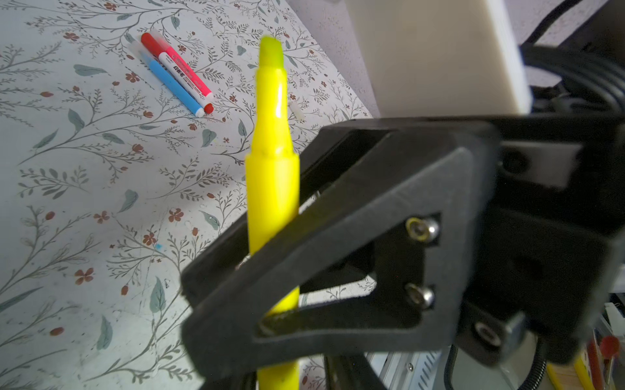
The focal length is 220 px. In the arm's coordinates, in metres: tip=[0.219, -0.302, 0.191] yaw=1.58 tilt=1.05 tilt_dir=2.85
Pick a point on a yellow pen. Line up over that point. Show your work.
Yellow pen: pixel (272, 160)
Where the gripper would land: (213, 323)
Gap right in the picture ≈ -0.031 m, after correcting for the viewing angle (in raw pixels, the point is right of the landing spot)
Gap up in the picture ≈ 0.036 m
Picture right, in the arm's axes = (cos(yaw), sin(yaw)) = (cos(1.58), sin(1.58)) = (-0.009, 1.000)
Picture up, in the arm's axes = (-sin(yaw), cos(yaw)) = (-1.000, -0.009)
Move = gap right × picture right + gap up × picture up = -0.031 × (-0.009, 1.000) + 0.036 × (-1.000, -0.009) = (-0.036, -0.031) m
Target = tip + move = (0.219, -0.302) + (-0.036, -0.031) = (0.183, -0.333) m
Length of the move = √((-0.036)² + (-0.031)²) = 0.048 m
Lined up already (within 0.02 m)? 0.048 ≥ 0.02, so no
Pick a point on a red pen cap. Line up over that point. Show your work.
Red pen cap: pixel (148, 41)
Where the gripper would land: (213, 323)
Gap right in the picture ≈ -0.155 m
Gap up in the picture ≈ 0.350 m
Picture right, in the arm's axes = (cos(yaw), sin(yaw)) = (cos(1.58), sin(1.58)) = (-0.009, 1.000)
Picture up, in the arm's axes = (-sin(yaw), cos(yaw)) = (-1.000, -0.009)
Move = gap right × picture right + gap up × picture up = -0.155 × (-0.009, 1.000) + 0.350 × (-1.000, -0.009) = (-0.349, -0.158) m
Target = tip + move = (0.219, -0.302) + (-0.349, -0.158) = (-0.130, -0.460) m
Length of the move = √((-0.349)² + (-0.158)²) = 0.383 m
Lined up already (within 0.02 m)? 0.383 ≥ 0.02, so no
